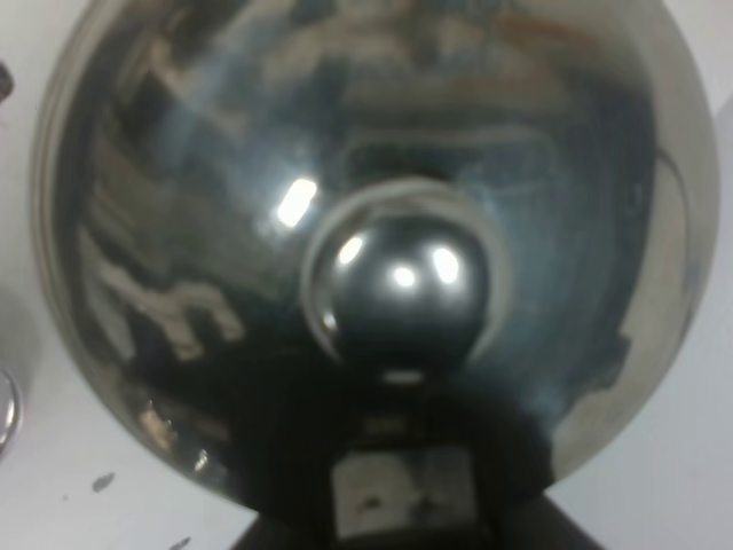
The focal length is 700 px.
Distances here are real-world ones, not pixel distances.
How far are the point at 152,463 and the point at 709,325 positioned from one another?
1.058ft

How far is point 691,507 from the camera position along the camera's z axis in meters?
0.428

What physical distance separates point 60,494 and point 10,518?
19 millimetres

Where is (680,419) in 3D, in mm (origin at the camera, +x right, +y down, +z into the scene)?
(191, 88, 432)

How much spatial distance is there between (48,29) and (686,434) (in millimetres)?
409

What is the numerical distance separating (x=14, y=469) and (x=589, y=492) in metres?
0.363

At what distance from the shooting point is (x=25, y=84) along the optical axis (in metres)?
0.163

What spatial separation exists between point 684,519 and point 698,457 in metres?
0.040

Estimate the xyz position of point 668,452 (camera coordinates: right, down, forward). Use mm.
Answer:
(186, 109, 438)

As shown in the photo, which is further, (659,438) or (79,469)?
(659,438)

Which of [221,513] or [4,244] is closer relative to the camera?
[4,244]

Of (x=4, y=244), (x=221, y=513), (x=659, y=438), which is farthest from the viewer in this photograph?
(x=659, y=438)

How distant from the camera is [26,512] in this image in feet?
0.880

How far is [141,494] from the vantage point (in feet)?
1.003

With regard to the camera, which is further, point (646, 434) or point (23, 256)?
point (646, 434)

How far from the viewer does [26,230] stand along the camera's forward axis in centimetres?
18.8

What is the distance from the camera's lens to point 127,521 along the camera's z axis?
314 millimetres

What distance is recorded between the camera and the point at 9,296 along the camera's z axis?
198 millimetres

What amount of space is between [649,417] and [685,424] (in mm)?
22

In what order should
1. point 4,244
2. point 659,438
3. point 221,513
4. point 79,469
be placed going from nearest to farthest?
point 4,244
point 79,469
point 221,513
point 659,438

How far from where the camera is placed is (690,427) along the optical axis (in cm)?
42.8

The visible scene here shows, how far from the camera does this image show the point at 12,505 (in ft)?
0.855

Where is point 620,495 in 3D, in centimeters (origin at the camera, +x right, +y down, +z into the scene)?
(16.4, 14.3, 45.9)
